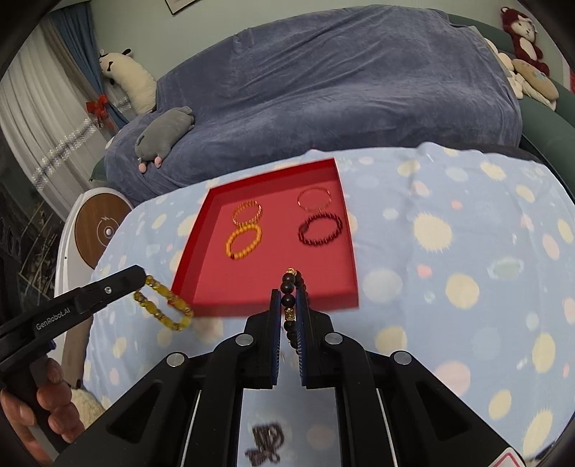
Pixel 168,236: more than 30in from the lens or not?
no

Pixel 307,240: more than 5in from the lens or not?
yes

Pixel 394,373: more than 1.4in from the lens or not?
yes

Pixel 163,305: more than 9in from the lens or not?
yes

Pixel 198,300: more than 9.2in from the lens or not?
yes

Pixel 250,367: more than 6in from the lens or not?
no

